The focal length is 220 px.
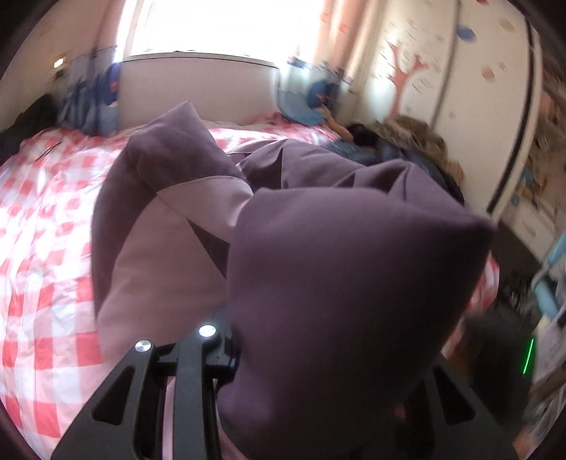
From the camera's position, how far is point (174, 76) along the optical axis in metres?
0.765

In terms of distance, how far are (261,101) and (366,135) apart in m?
0.644

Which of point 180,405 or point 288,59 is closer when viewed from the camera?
point 180,405

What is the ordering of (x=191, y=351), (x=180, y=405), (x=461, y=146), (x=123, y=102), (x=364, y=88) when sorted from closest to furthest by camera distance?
(x=180, y=405)
(x=191, y=351)
(x=123, y=102)
(x=461, y=146)
(x=364, y=88)

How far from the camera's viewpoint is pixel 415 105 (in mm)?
1062

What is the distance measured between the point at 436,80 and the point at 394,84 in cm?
33.6

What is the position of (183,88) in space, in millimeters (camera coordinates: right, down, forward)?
(-511, -757, 834)

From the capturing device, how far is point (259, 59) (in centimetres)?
92.7

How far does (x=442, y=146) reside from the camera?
3.220 feet

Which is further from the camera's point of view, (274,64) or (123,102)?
(274,64)

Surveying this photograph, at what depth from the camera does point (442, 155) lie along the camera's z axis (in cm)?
96.8

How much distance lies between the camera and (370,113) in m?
1.369

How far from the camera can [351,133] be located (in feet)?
3.792

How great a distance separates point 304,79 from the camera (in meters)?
1.022

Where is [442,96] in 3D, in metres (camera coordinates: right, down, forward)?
(0.999, -0.887, 0.877)

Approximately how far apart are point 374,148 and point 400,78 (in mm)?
750

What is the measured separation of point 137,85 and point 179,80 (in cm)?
22.4
